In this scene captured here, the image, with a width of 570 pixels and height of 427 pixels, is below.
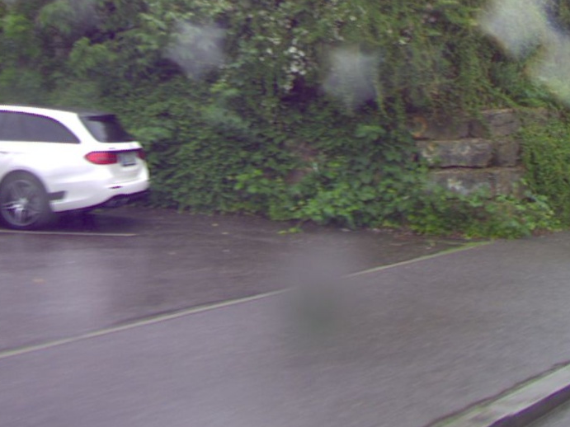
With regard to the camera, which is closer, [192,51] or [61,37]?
[192,51]

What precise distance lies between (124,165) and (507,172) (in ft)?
15.4

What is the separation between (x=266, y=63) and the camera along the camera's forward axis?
1163 centimetres

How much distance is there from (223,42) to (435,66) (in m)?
3.09

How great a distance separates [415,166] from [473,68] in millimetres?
1436

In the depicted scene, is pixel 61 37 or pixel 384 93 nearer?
pixel 384 93

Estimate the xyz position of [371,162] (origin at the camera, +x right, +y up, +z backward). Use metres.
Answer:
(1.12, 0.66, -11.42)

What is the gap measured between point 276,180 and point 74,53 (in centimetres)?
369

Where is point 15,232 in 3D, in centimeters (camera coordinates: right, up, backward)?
(-301, -25, -895)

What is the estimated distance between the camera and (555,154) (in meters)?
11.7

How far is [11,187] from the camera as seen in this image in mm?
9380

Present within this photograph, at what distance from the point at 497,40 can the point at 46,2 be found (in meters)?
6.58

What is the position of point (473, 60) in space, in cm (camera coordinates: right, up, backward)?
(237, 190, -1105)

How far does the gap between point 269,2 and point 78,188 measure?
4.31 m

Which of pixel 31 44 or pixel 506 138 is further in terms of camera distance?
pixel 31 44

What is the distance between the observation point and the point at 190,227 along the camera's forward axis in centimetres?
980

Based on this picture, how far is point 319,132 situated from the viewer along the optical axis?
1179 cm

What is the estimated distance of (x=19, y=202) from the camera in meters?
9.50

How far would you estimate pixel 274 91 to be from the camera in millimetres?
11882

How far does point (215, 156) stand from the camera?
39.3ft

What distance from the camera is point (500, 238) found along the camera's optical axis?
10099 mm

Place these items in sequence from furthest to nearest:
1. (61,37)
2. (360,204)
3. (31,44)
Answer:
(61,37)
(31,44)
(360,204)

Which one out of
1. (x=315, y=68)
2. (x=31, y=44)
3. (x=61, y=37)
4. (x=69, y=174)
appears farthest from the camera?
(x=61, y=37)
